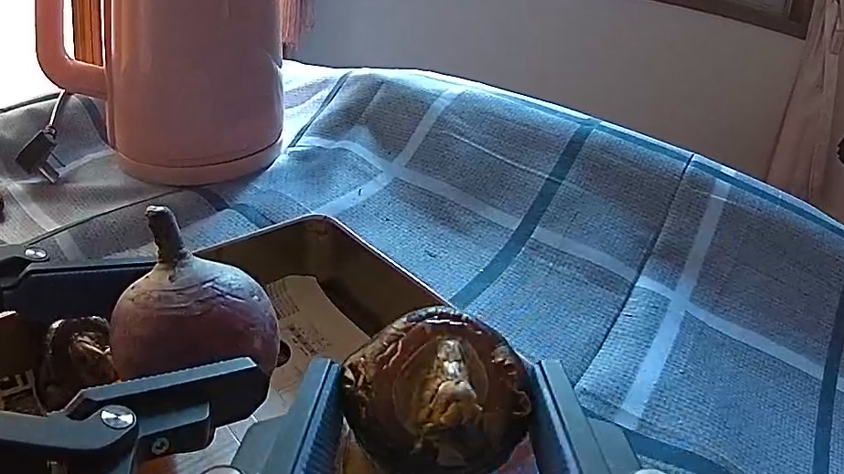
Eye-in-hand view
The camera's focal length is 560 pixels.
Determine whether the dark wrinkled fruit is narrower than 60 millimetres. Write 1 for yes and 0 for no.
1
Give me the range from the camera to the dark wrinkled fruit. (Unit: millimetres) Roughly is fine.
102
